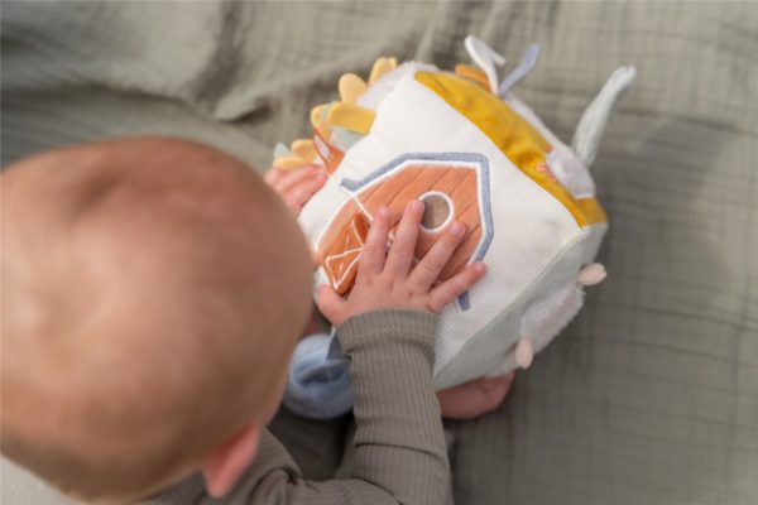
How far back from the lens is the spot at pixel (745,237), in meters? I'd estimate 0.75 meters.
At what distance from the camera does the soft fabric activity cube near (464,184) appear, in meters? Depth: 0.61 meters.
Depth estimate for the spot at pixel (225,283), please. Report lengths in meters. I'd say 0.47 meters.
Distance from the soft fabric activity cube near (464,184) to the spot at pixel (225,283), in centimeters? Estimated: 19 centimeters.
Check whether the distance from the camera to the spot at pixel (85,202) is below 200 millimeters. no
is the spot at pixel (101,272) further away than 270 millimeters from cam yes
